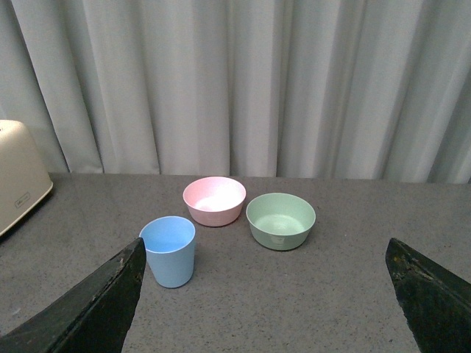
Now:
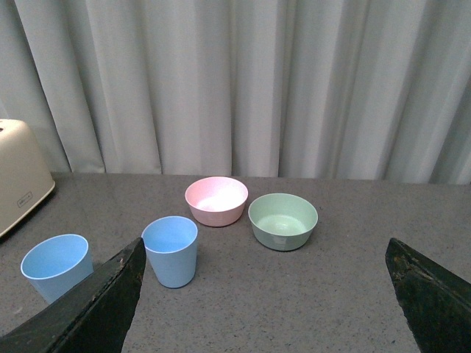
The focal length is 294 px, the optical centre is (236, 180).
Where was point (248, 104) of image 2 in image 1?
[246, 104]
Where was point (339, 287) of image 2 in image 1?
[337, 287]
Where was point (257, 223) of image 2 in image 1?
[255, 223]
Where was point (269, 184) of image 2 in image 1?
[267, 184]
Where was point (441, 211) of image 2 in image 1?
[439, 210]
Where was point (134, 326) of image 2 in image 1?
[132, 326]
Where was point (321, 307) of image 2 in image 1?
[318, 306]
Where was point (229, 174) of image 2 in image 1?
[228, 174]
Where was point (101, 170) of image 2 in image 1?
[99, 171]
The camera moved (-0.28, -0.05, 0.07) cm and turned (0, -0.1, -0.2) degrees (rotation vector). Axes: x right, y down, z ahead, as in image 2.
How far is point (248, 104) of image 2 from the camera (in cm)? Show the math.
Match in image 1: (246, 104)
Lens distortion: small
Corrected for the turn = (246, 104) rotated by (0, 0.1, 0.2) degrees = (247, 104)
Shift in x = 247 - 248 = -1 px, too small to triangulate
Estimated depth ~ 63.3 cm
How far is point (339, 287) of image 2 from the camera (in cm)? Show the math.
Match in image 1: (337, 287)
Lens distortion: small
Corrected for the turn = (337, 287) rotated by (0, 0.1, 0.2) degrees = (337, 287)
Shift in x = 337 - 339 = -2 px, too small to triangulate
Estimated depth ~ 42.4 cm
